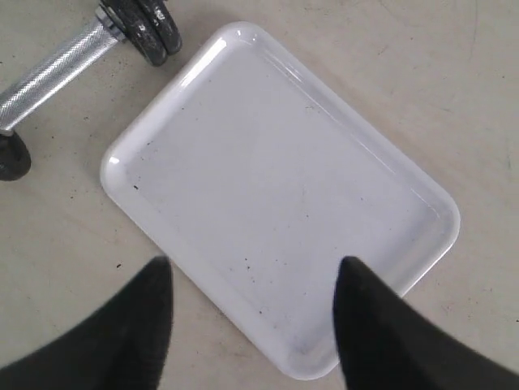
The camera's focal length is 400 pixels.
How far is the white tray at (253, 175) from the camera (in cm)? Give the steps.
Physical size ≈ 19.3 cm
Edge pixels: (195, 283), (357, 114)
Size in pixels = sqrt((357 - 195)^2 + (283 - 114)^2) = 234 px
Distance from the camera = focal length * physical size / size in pixels = 400 * 19.3 / 234 = 33.0 cm
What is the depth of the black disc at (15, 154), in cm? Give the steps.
Physical size ≈ 3.9 cm
Edge pixels: (15, 133), (15, 179)
Size in pixels = 179 - 133 = 46 px
Distance from the camera = focal length * physical size / size in pixels = 400 * 3.9 / 46 = 33.9 cm
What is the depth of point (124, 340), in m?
0.074
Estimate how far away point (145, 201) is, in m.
0.350
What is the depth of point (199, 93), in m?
0.348
